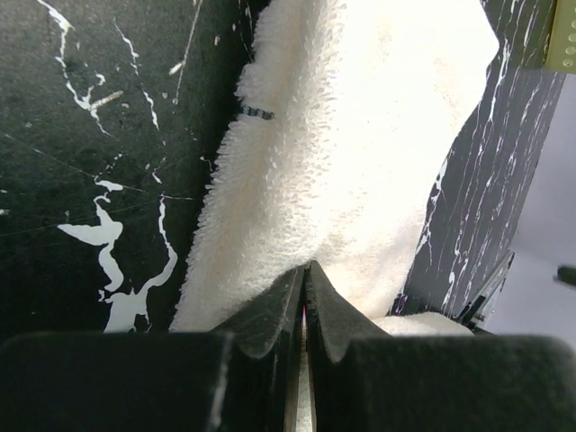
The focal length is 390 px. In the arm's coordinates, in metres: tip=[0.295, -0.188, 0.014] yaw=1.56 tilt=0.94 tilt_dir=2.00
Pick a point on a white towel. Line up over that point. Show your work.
White towel: pixel (364, 76)
Where the gripper would land: (289, 263)
Offset right in the picture ≈ 0.018 m
Offset up in the picture ≈ 0.068 m
Picture right, in the arm's axes = (cos(yaw), sin(yaw)) = (cos(1.56), sin(1.56)) = (0.011, 1.000)
Picture up, in the arm's axes = (-sin(yaw), cos(yaw)) = (-1.000, 0.011)
Move = offset right × picture right + offset up × picture up = 0.018 × (0.011, 1.000) + 0.068 × (-1.000, 0.011) = (-0.068, 0.019) m
Target = tip + move = (0.295, -0.188) + (-0.068, 0.019) = (0.227, -0.169) m
Length of the move = √((-0.068)² + 0.019²) = 0.071 m
Lined up already (within 0.02 m)? 0.071 ≥ 0.02, so no
